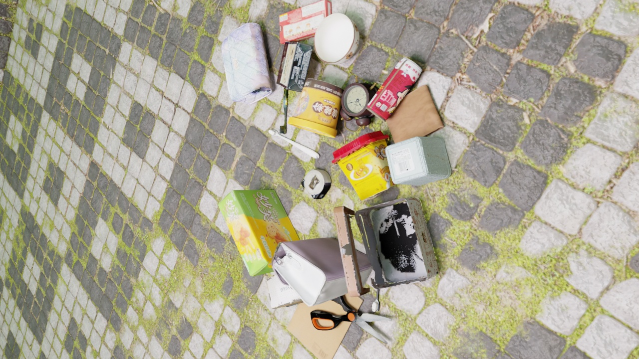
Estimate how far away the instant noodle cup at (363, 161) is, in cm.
100.2
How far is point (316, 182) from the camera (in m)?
1.113
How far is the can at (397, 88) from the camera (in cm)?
97.4
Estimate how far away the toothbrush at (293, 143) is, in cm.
118.5
